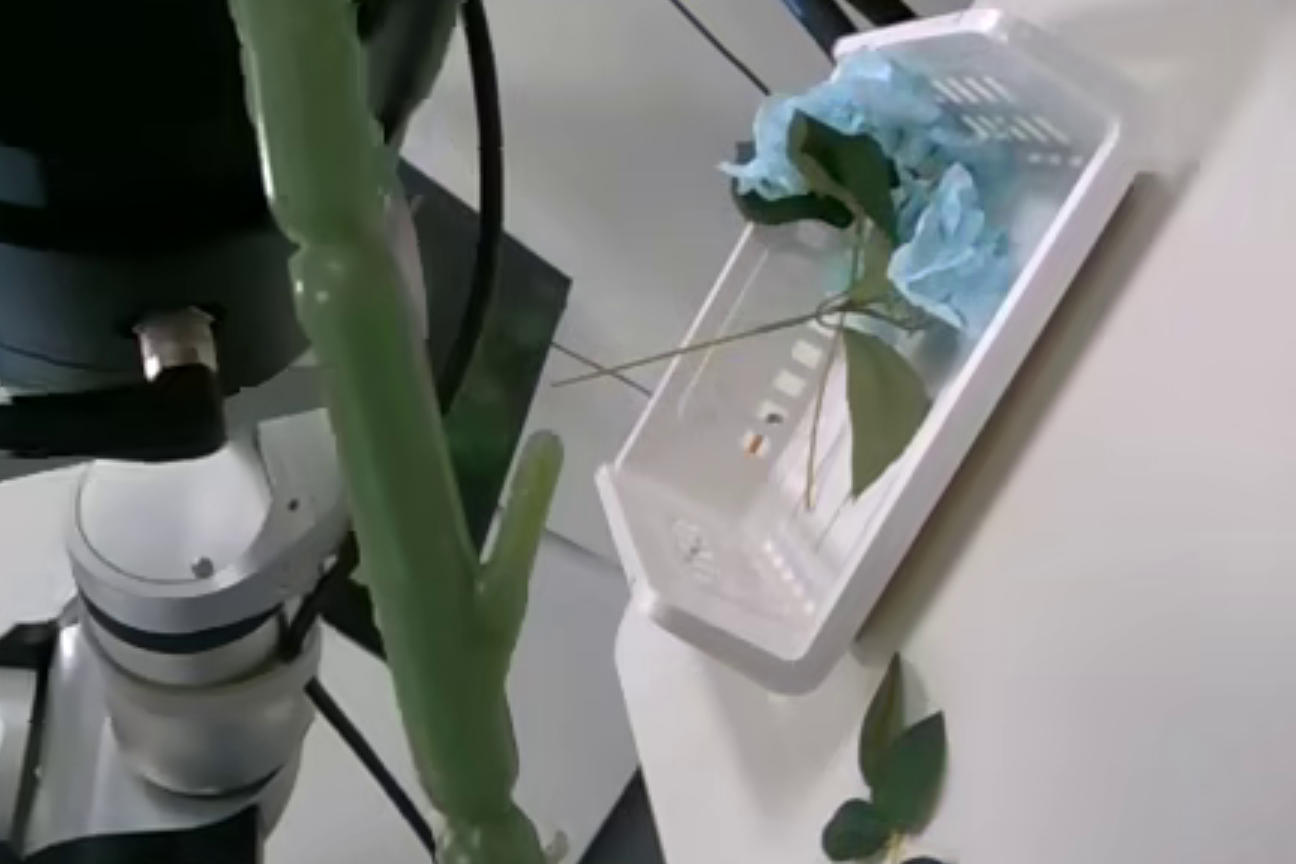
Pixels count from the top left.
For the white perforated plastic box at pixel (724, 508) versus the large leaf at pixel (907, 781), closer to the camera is the large leaf.
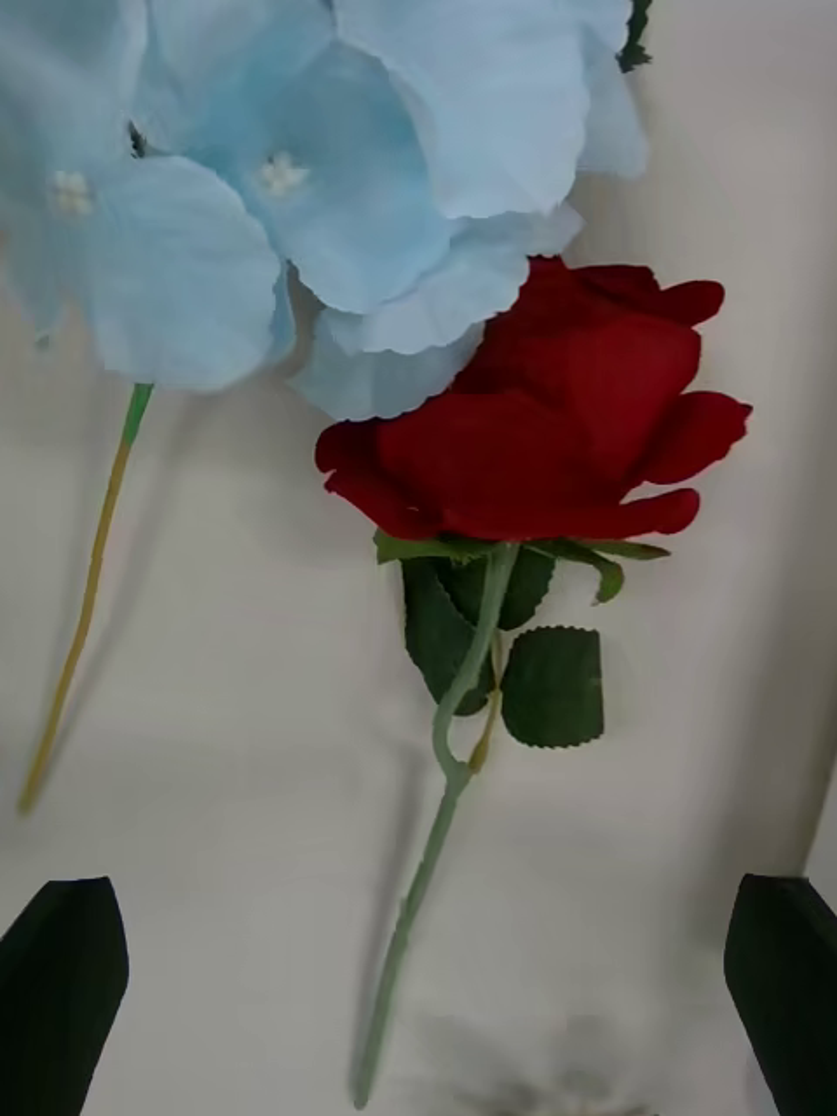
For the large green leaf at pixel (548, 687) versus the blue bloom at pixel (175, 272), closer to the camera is the blue bloom.
